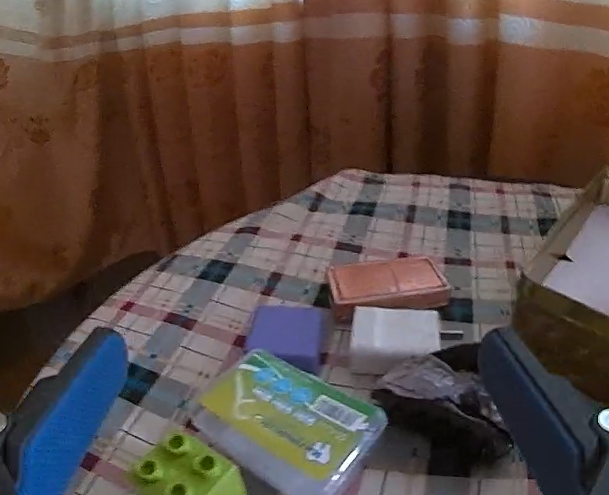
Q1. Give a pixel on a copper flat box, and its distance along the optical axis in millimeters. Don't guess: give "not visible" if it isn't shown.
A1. (x=389, y=280), 264 mm

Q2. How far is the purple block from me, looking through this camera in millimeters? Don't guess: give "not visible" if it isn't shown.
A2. I'd estimate 227 mm.

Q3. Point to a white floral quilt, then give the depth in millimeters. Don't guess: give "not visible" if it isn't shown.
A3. not visible

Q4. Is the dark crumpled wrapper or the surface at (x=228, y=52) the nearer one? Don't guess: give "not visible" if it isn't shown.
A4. The dark crumpled wrapper is the nearer one.

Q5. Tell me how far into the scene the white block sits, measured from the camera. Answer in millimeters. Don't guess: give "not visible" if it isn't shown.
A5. Approximately 220 mm.

